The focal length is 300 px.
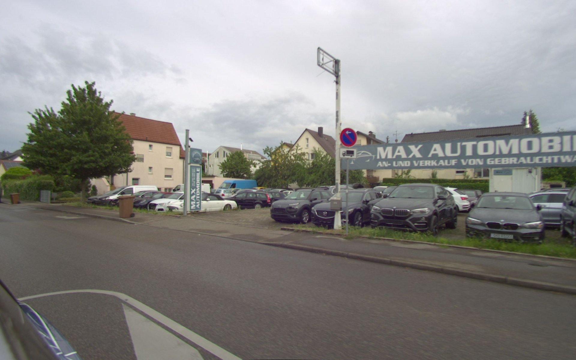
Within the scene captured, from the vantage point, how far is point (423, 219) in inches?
345

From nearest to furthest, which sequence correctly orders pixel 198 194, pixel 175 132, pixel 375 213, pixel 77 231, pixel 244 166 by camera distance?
pixel 375 213
pixel 77 231
pixel 198 194
pixel 175 132
pixel 244 166

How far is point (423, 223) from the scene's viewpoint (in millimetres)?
8737

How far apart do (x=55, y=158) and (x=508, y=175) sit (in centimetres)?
3001

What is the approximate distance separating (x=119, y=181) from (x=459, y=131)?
140ft

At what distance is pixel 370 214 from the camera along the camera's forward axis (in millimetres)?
9394

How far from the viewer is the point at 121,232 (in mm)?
10765

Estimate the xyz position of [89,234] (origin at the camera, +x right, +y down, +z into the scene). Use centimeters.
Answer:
(-657, 183, 1014)

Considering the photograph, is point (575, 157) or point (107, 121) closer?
point (575, 157)

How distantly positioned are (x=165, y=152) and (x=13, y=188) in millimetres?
16194

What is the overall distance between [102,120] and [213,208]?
11207 millimetres

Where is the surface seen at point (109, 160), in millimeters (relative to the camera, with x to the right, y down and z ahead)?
(-12549, -1329, 21543)

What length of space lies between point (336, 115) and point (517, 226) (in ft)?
19.7

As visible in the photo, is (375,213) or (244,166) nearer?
(375,213)

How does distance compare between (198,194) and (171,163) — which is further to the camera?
(171,163)

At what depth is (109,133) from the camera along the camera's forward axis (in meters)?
22.2

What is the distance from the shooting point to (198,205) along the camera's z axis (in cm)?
1682

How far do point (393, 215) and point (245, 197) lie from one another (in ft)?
49.6

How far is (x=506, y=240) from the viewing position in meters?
7.39

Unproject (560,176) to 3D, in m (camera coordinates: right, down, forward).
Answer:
(20.77, -0.15, 22.48)

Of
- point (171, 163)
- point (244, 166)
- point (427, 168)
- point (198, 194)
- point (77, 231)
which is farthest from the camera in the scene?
point (244, 166)

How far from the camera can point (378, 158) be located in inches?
376

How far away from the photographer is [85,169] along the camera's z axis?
68.0 feet
